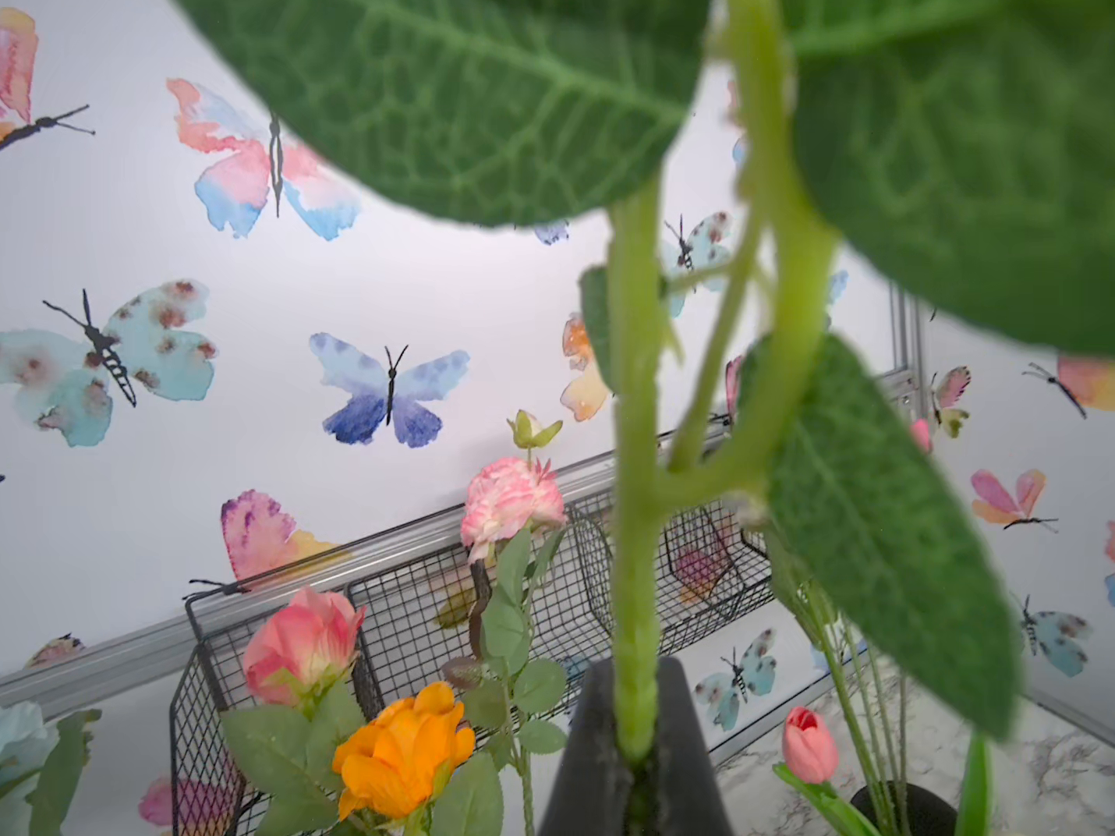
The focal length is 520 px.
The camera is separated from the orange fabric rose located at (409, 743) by 29.0 centimeters.
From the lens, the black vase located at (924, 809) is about 41.5 centimeters away.
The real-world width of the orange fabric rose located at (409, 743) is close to 5.1 centimeters.
